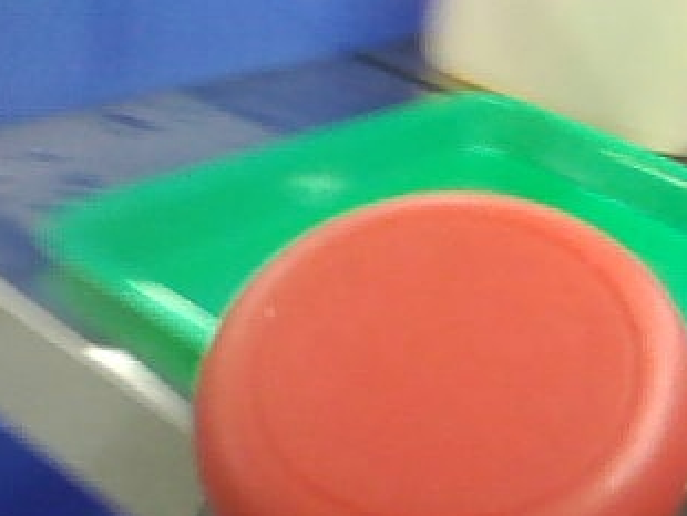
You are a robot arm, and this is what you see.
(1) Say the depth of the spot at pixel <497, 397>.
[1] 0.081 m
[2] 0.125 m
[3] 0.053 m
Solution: [1]
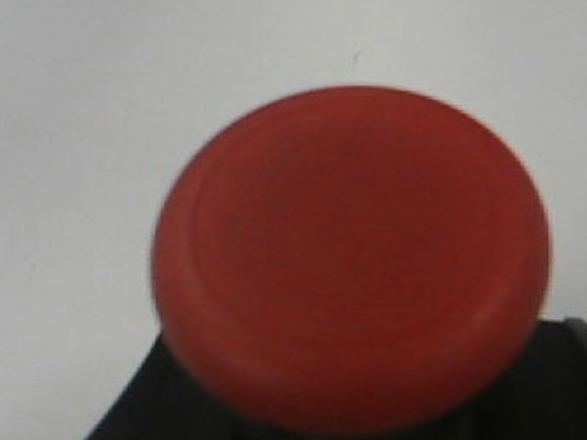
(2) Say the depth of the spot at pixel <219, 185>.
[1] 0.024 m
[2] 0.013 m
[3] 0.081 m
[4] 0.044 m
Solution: [3]
